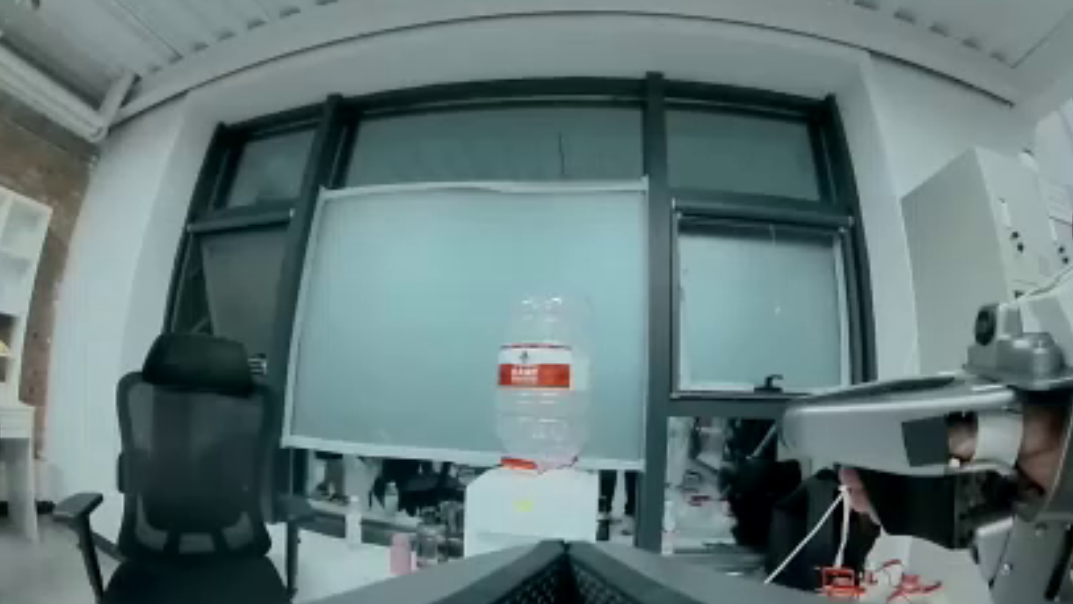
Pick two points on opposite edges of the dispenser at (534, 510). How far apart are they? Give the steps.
True size ≈ 28.9 cm
Edges: (465, 510), (597, 510)
Size in the image = 597 - 465 = 132 px
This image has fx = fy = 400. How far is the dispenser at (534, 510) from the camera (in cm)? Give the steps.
Depth = focal length × true size / size in the image = 400 × 28.9 / 132 = 87.6 cm
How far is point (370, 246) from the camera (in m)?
1.673
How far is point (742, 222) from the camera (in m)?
1.528
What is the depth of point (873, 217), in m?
1.350
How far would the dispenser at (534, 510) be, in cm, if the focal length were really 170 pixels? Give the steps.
Depth = focal length × true size / size in the image = 170 × 28.9 / 132 = 37.2 cm
